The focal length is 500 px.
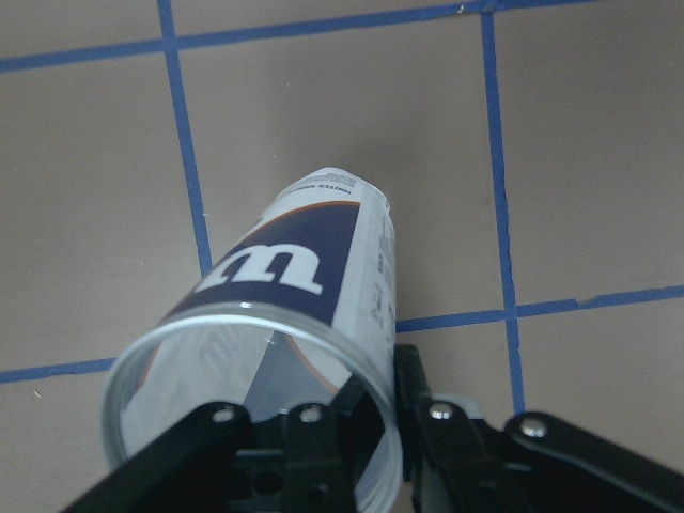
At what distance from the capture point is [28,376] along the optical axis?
0.406 metres

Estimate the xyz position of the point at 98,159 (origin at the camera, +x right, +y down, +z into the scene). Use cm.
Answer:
(-19.6, -7.4, 38.8)

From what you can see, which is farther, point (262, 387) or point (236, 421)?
point (262, 387)

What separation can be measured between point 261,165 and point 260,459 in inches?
12.39

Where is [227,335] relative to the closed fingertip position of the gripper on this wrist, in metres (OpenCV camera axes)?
(-0.058, -0.008, 0.031)

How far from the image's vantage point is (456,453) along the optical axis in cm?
9.5

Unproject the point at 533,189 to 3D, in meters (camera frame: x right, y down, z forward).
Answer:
(0.145, -0.051, 0.396)

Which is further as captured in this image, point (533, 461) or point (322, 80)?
point (322, 80)

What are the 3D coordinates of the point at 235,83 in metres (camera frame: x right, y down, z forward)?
(-0.088, -0.131, 0.383)

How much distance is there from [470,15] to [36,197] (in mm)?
364

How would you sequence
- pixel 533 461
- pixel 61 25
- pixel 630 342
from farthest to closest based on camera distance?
1. pixel 630 342
2. pixel 61 25
3. pixel 533 461

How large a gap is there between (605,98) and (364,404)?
365 millimetres

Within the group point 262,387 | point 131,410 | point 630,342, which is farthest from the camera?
point 630,342

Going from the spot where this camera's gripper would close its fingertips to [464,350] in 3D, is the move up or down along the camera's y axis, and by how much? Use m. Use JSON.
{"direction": "down", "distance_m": 0.040}

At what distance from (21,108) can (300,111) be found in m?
0.214

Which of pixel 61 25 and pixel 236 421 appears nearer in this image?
pixel 236 421

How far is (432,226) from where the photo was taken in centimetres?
39.8

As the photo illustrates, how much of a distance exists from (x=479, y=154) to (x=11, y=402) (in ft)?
1.410

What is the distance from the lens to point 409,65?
0.384 meters

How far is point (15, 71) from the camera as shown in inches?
14.92

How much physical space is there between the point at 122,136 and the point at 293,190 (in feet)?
0.729

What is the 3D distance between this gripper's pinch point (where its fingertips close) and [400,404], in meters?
0.031

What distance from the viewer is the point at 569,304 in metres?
0.407

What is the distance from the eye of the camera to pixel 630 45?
386 millimetres

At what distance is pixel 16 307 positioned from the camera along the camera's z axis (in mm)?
400

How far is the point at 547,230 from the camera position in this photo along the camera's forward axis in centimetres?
40.0

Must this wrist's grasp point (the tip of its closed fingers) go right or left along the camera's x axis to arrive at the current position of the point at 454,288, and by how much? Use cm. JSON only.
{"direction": "right", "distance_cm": 7.2}
